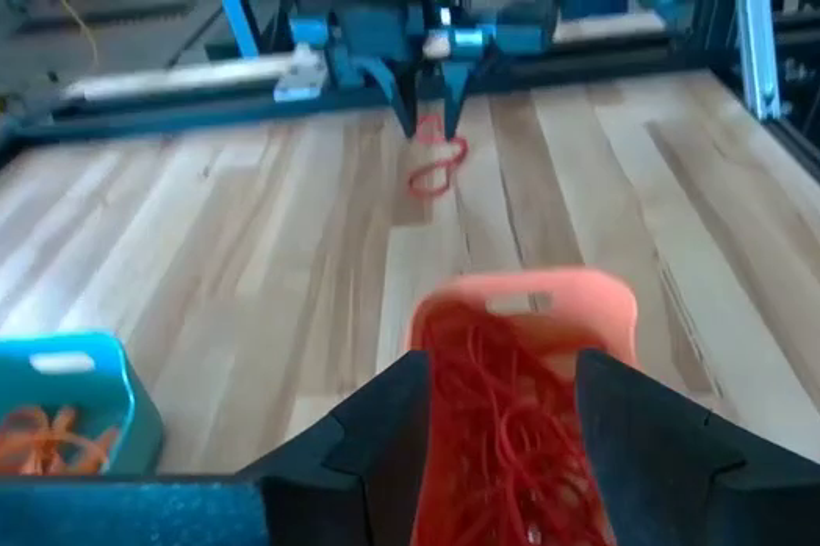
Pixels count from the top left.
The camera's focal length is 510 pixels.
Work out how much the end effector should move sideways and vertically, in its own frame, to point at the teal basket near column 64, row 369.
Left by 21.5 cm and down by 7.3 cm.
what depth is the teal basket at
Approx. 25.8 cm.
